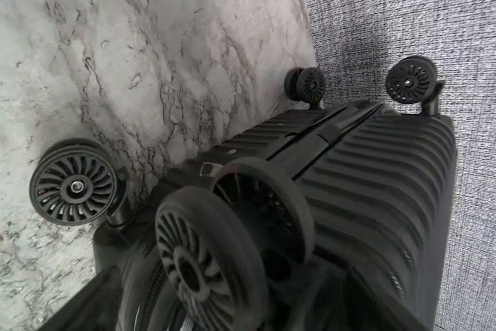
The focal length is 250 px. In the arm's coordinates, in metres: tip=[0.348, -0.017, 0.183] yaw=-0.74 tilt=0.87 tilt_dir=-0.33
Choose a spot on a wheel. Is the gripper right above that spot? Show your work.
Wheel: pixel (410, 82)
Going straight down, the gripper lands at: (99, 190)
Error right in the picture ≈ 0.326 m
Error up in the picture ≈ 0.074 m
Picture right, in the arm's axes = (cos(yaw), sin(yaw)) = (cos(-0.74), sin(-0.74)) = (0.738, -0.674)
Picture up, in the arm's axes = (-sin(yaw), cos(yaw)) = (0.674, 0.738)
Move = error right * picture right + error up * picture up = 0.326 * (0.738, -0.674) + 0.074 * (0.674, 0.738) = (0.290, -0.165) m
New position = tip + move = (0.348, -0.017) + (0.290, -0.165) = (0.638, -0.182) m
Length of the move = sqrt(0.290^2 + (-0.165)^2) = 0.334 m
Lined up (within 0.02 m)? 0.334 >= 0.02, so no
